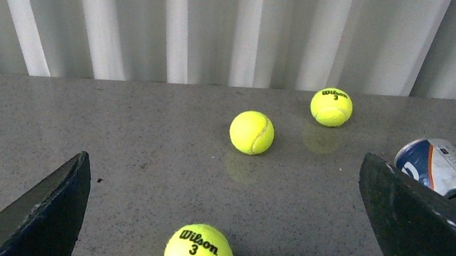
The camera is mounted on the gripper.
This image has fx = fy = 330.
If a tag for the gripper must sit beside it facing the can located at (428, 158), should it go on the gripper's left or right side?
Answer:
right
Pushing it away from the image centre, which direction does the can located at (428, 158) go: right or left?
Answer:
right
